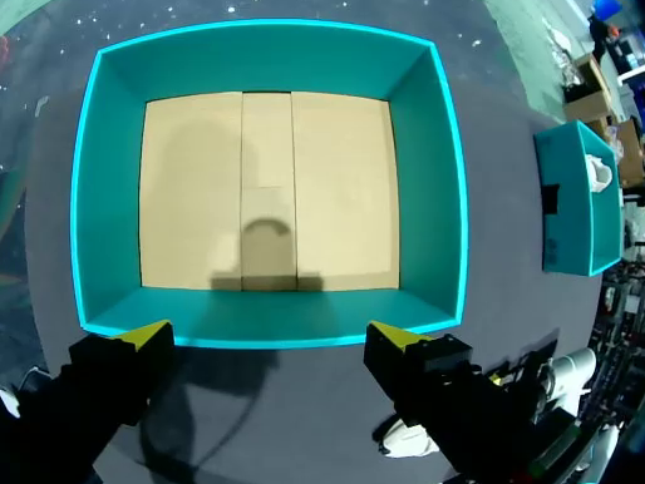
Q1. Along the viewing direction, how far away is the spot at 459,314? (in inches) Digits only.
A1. 9.2

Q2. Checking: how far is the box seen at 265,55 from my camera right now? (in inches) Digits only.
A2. 9.3

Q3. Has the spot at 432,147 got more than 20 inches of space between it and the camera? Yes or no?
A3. No.

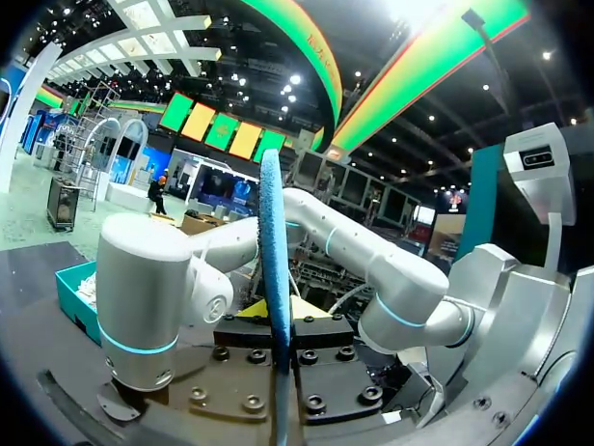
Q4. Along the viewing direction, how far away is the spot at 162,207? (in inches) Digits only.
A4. 165.6

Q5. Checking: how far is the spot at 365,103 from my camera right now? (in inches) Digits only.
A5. 156.5

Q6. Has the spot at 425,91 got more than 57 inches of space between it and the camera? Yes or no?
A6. Yes.

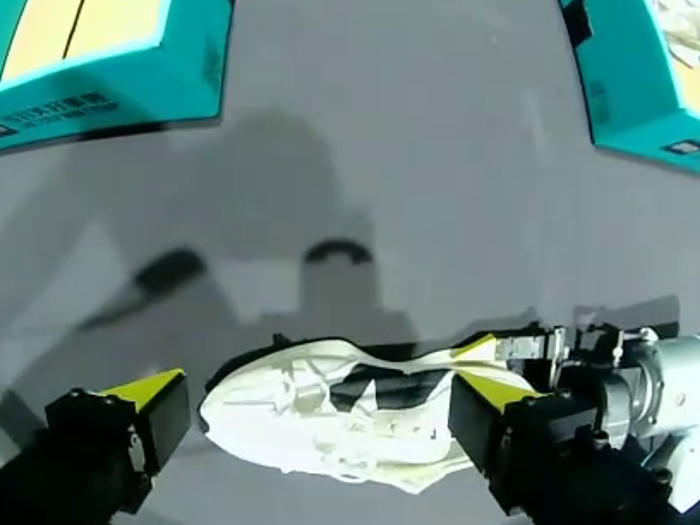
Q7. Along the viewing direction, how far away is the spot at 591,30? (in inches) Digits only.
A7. 10.9

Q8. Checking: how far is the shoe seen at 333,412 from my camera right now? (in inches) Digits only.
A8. 10.0

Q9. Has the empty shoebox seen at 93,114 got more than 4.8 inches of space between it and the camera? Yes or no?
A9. Yes.

